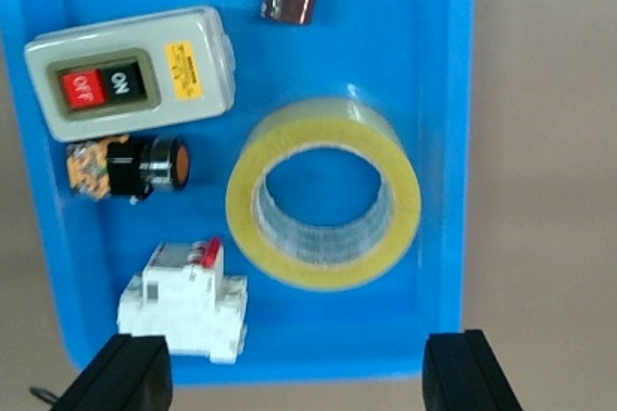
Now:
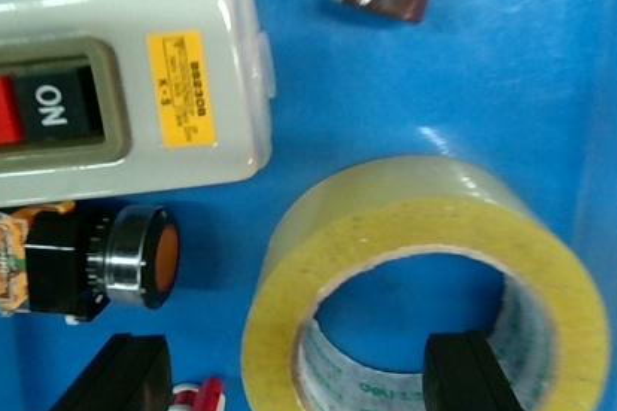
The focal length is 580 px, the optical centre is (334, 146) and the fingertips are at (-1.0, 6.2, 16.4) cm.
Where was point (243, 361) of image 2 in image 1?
[228, 212]
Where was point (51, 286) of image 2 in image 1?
[122, 181]
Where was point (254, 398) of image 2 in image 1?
[235, 232]
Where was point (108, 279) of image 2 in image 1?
[152, 176]
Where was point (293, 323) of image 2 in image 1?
[251, 188]
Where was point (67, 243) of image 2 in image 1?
[129, 156]
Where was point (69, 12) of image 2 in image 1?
[125, 36]
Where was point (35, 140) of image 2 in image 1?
[112, 101]
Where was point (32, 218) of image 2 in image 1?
[107, 145]
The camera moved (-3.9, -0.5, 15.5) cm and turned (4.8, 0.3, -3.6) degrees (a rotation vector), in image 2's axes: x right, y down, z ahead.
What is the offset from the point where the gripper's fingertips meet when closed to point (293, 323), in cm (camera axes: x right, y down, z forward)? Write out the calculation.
Match in image 1: (251, 188)
Lens distortion: small
With the camera's turn undone = (251, 188) rotated by (-4.8, -0.3, 3.6) degrees = (243, 232)
Parallax in y = 232 - 323 = -91 px
Pixels from centre = 232 - 146 = 86 px
Depth = (focal length * move down - pixels from centre * move ahead) / parallax = (580 * (-0.5) - 86 * 15.5) / (-91) = (-290 - 1333) / (-91) = -1623 / (-91) = 17.8 cm
Right of the camera = (x - centre x) * depth / focal length = (293 - 334) * 17.8 / 580 = -1.3 cm
Down from the camera = (y - centre y) * depth / focal length = (323 - 146) * 17.8 / 580 = 5.4 cm
From the fingertips = (right, down, depth) - fingertips = (-1.3, 5.4, 17.8) - (-1.0, 6.2, 16.4) = (-0.3, -0.8, 1.4) cm
Between the fingers? maybe
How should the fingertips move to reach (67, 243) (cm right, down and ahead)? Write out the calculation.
Match in image 1: (129, 156)
Lens distortion: small
With the camera's turn undone = (129, 156) rotated by (-4.8, -0.3, 3.6) degrees = (123, 192)
Parallax in x = 123 - 67 = 56 px
Pixels from centre = 123 - 334 = -211 px
Depth = (focal length * move right - pixels from centre * move ahead) / parallax = (580 * (-3.9) - (-211) * 15.5) / 56 = (-2262 - (-3270.5)) / 56 = 1008.5 / 56 = 18.0 cm
Right of the camera = (x - centre x) * depth / focal length = (67 - 334) * 18.0 / 580 = -8.3 cm
Down from the camera = (y - centre y) * depth / focal length = (243 - 146) * 18.0 / 580 = 3.0 cm
From the fingertips = (right, down, depth) - fingertips = (-8.3, 3.0, 18.0) - (-1.0, 6.2, 16.4) = (-7.3, -3.2, 1.6) cm
Between the fingers? no
